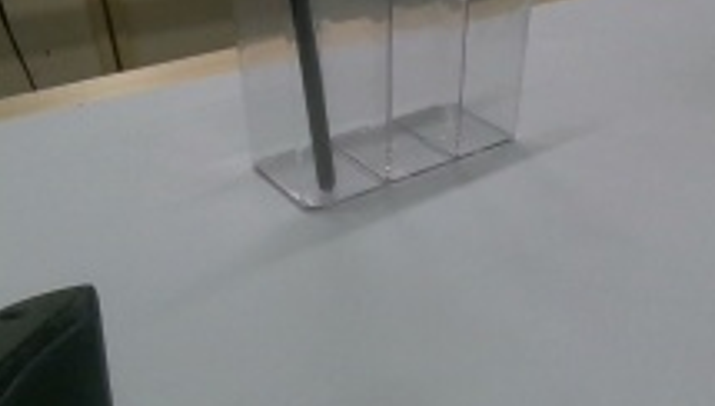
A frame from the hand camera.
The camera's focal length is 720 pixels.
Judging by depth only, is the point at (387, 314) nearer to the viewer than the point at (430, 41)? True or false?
True
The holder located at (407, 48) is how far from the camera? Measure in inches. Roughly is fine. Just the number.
12
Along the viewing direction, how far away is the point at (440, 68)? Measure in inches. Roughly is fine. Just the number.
13
